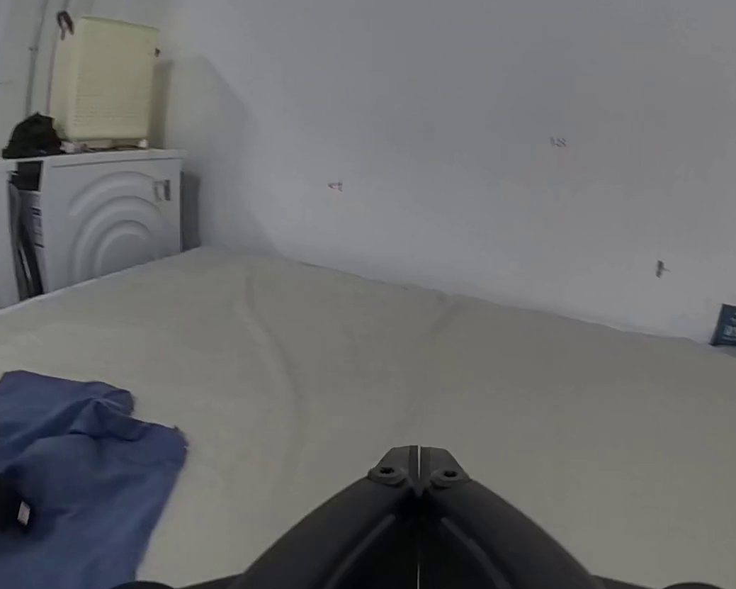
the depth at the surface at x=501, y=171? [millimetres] 1007
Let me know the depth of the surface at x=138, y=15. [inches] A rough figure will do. 57
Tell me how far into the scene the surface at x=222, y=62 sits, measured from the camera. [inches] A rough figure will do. 51
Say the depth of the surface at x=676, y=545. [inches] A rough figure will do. 12
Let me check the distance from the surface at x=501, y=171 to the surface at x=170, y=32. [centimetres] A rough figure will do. 152
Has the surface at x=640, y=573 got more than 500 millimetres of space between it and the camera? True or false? False
